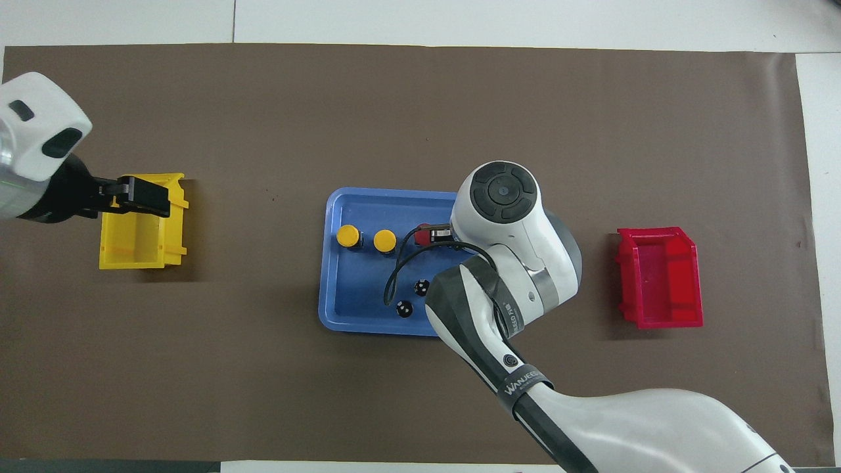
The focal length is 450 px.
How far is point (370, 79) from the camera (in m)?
0.889
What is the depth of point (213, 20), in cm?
90.9
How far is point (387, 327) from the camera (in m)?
0.811
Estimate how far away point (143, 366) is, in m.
0.824
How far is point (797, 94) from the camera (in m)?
0.885
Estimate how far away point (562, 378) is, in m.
0.827
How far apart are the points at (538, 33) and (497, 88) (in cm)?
14.7
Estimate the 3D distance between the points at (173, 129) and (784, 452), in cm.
129.2
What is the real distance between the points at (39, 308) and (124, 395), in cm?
23.8
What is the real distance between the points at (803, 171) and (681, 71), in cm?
30.5
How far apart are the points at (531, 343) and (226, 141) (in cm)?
70.1
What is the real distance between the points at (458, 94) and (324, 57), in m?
0.276
